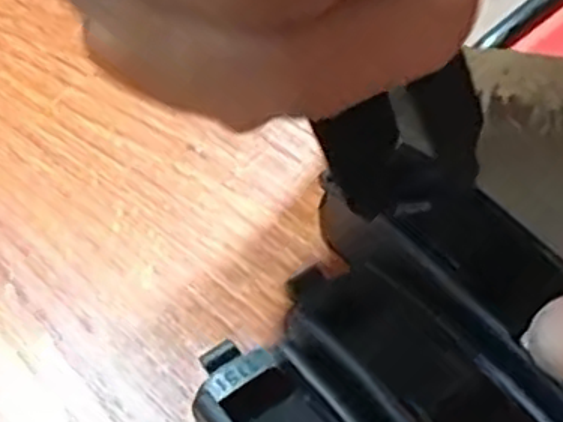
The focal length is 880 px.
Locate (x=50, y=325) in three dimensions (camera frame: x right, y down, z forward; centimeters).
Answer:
(-4.0, 2.0, 14.8)

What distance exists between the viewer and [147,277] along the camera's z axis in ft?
0.50

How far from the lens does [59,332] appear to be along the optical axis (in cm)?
14.7

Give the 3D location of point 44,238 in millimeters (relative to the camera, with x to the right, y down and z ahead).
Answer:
(-45, 5, 162)

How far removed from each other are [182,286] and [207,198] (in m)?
0.02

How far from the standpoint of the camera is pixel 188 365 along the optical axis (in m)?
0.14

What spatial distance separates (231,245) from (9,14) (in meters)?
0.10

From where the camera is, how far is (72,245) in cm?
16.0

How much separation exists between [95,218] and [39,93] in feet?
0.14

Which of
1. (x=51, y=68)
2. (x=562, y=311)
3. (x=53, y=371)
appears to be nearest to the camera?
(x=562, y=311)

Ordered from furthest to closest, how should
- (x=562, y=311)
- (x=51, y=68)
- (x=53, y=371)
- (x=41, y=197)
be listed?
(x=51, y=68) > (x=41, y=197) > (x=53, y=371) > (x=562, y=311)

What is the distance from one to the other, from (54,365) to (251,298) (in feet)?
0.11

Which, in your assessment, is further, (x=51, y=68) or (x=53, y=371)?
(x=51, y=68)

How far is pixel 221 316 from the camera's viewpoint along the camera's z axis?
144mm

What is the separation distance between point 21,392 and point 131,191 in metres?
0.04

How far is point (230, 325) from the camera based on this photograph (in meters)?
0.14

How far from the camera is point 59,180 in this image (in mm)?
172

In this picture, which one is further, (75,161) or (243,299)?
(75,161)

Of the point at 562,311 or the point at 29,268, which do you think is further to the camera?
the point at 29,268

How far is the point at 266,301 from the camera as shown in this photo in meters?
0.14

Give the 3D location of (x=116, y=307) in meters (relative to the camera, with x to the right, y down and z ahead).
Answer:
(-0.028, 0.016, 0.149)

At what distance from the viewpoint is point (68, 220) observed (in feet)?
0.54
